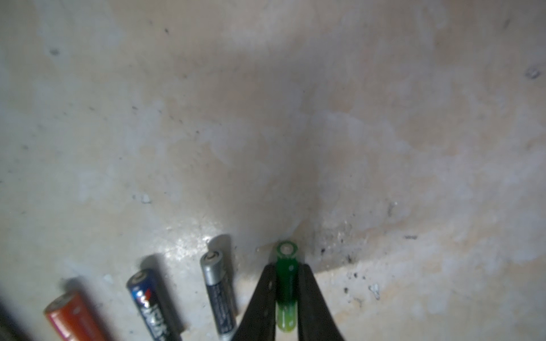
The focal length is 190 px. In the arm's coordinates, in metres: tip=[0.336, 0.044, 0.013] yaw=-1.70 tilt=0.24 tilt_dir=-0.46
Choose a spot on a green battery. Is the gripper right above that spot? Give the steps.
Green battery: at (285, 255)
Spot straight below the gripper: (287, 278)
Error right in the image ≈ -0.001 m
Error up in the image ≈ 0.016 m
Image right, in the arm's axes = (cos(yaw), sin(yaw)) = (cos(-1.70), sin(-1.70)) = (-0.129, -0.992)
Image up, in the arm's axes = (-sin(yaw), cos(yaw)) = (0.992, -0.129)
Move = error right × image right + error up × image up = -0.001 × (-0.129, -0.992) + 0.016 × (0.992, -0.129) = (0.016, -0.001) m
New position = tip + move = (0.336, 0.044) + (0.016, -0.001) = (0.352, 0.043) m
Distance to move = √(0.016² + (-0.001)²) = 0.016 m
Lined up (within 0.02 m)? 0.016 < 0.02, so yes
